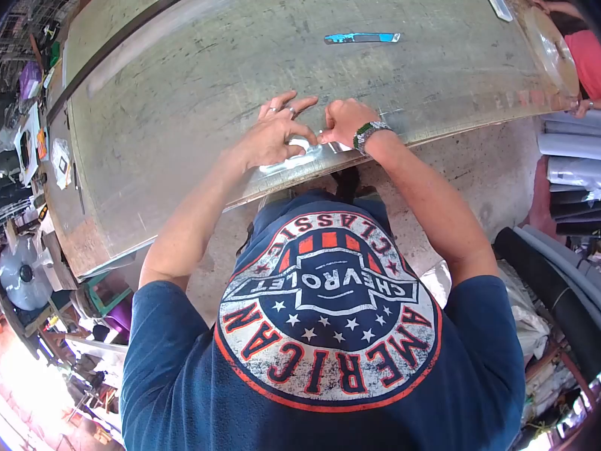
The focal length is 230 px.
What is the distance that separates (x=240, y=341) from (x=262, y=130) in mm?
300

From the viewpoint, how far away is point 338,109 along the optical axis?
33.2cm

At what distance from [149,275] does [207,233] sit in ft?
0.364

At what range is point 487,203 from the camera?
46.77 inches

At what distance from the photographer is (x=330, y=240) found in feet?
0.913

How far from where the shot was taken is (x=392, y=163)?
11.67 inches

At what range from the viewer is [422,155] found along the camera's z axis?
1.183m

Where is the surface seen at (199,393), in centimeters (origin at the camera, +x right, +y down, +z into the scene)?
(-8.1, 13.9, 13.9)

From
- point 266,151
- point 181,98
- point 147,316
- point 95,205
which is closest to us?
point 147,316

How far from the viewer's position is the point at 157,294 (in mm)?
243

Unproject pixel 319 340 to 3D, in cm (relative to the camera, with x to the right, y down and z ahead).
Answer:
(1.6, 9.4, 17.2)

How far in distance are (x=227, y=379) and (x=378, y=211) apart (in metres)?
0.470

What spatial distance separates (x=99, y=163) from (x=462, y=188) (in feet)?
5.838

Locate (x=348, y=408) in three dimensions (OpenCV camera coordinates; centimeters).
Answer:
(3.5, 12.8, 12.2)

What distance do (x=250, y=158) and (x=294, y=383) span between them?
1.003 feet

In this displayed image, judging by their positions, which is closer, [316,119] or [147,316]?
[147,316]

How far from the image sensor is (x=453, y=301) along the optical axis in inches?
9.45

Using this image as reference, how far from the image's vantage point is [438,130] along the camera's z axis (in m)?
0.401

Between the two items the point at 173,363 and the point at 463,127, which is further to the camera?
the point at 463,127

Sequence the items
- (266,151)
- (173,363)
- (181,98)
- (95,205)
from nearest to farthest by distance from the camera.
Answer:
(173,363), (266,151), (181,98), (95,205)

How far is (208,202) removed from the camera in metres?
0.316

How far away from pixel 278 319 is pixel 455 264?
25.5 centimetres

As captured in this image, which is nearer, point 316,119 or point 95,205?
point 316,119
